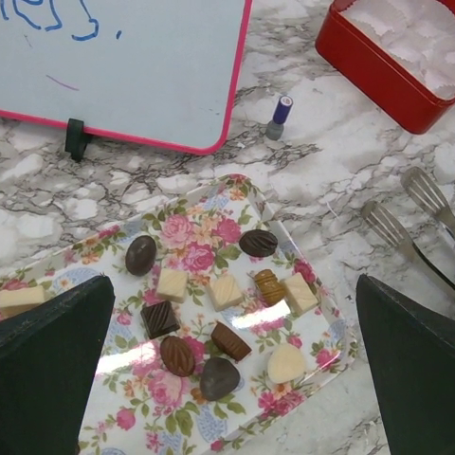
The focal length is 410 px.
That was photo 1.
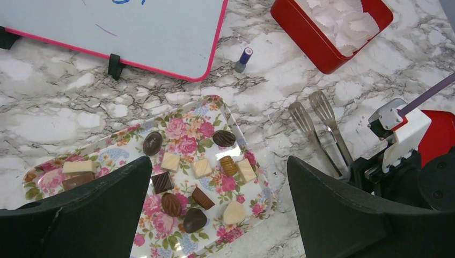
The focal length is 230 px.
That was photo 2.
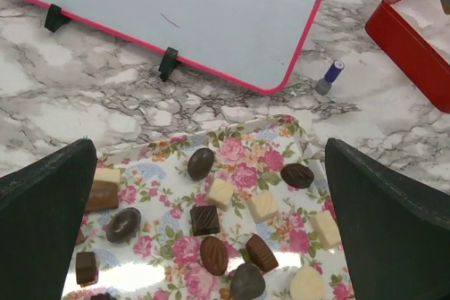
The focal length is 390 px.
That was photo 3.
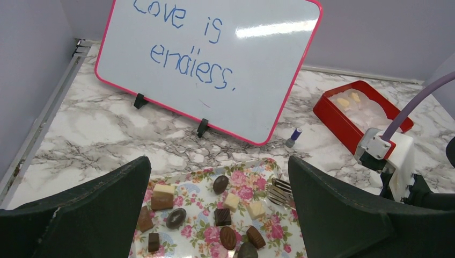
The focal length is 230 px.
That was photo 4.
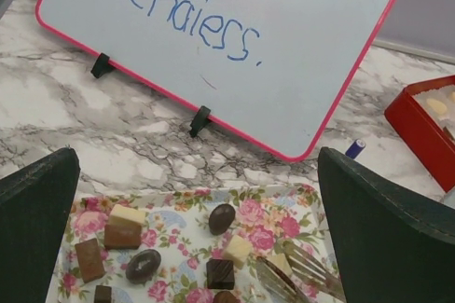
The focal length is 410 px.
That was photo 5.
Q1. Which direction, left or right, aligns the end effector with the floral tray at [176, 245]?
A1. Left

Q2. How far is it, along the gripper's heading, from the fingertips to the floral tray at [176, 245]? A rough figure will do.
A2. Roughly 77 millimeters

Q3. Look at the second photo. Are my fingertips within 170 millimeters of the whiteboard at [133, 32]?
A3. No

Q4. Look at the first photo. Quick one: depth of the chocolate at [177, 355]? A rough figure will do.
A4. Roughly 334 millimeters

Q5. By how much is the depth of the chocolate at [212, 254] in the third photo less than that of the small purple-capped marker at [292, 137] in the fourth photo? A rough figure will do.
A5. 153 millimeters

